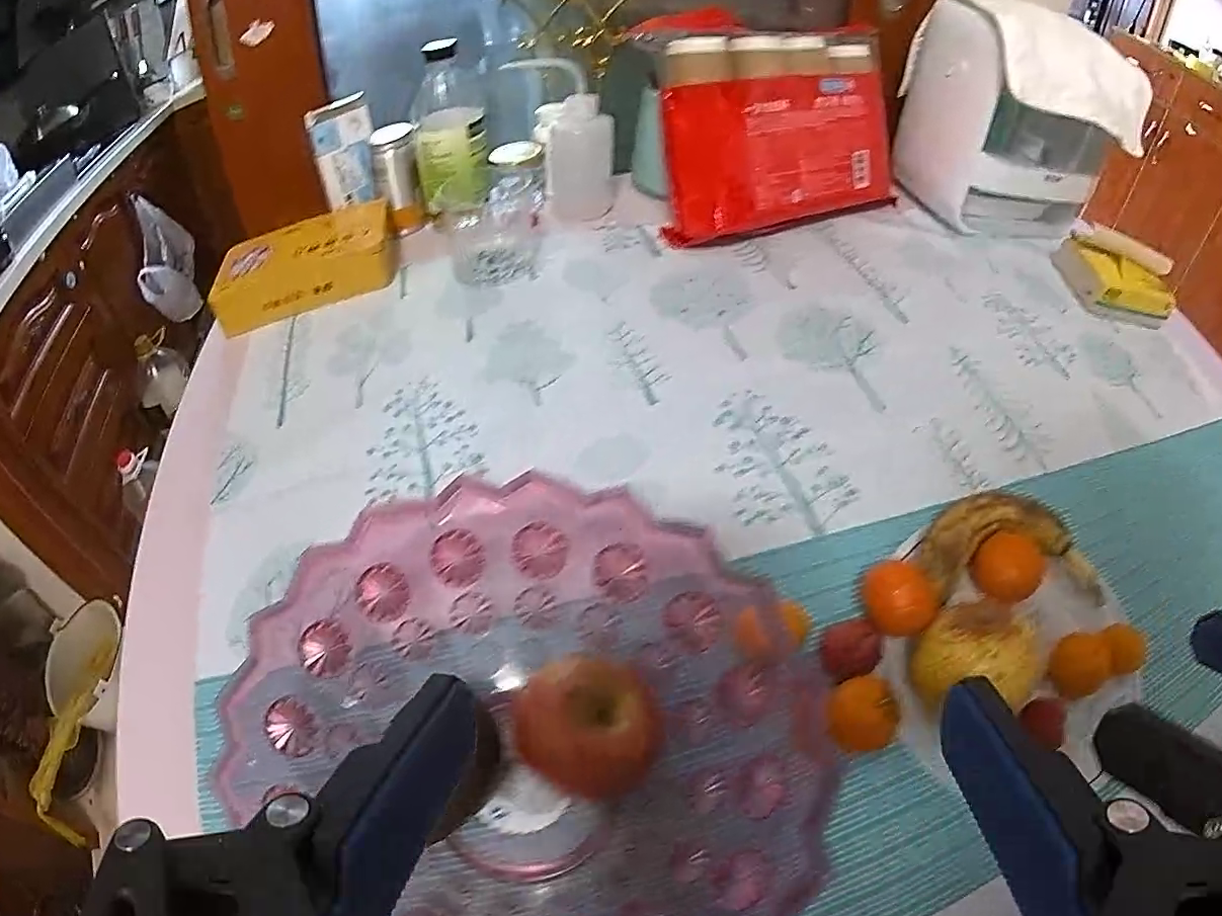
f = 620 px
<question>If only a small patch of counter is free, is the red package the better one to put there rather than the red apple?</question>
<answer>no</answer>
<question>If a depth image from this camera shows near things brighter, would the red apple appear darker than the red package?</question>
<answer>no</answer>
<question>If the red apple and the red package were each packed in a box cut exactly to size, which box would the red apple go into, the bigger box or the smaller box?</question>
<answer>the smaller box</answer>
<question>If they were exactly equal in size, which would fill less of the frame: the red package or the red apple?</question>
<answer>the red package</answer>
